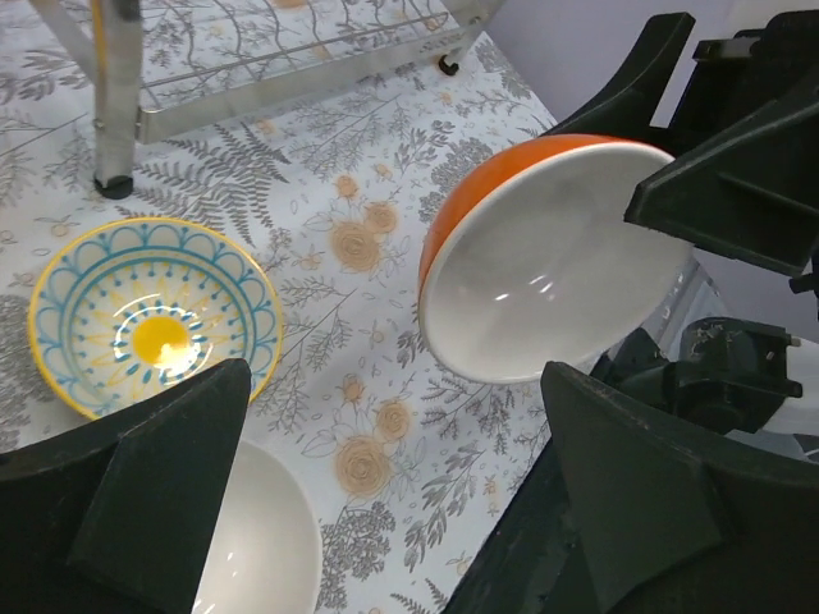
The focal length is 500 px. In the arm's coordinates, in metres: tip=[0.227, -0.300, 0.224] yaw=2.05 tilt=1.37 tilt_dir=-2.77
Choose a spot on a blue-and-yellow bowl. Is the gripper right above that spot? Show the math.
Blue-and-yellow bowl: at (151, 299)
Going straight down, the gripper lands at: (233, 468)
Gap right in the picture ≈ -0.067 m
Gap up in the picture ≈ 0.091 m
Picture right, in the arm's axes = (cos(yaw), sin(yaw)) = (cos(2.05), sin(2.05)) = (-0.461, 0.887)
Picture up, in the arm's axes = (-sin(yaw), cos(yaw)) = (-0.887, -0.461)
Move = gap right × picture right + gap up × picture up = -0.067 × (-0.461, 0.887) + 0.091 × (-0.887, -0.461) = (-0.050, -0.101) m
Goal = tip + move = (0.227, -0.300) + (-0.050, -0.101) = (0.177, -0.401) m
Length of the move = √((-0.050)² + (-0.101)²) = 0.113 m
Lined up (within 0.02 m)? 0.113 ≥ 0.02, so no
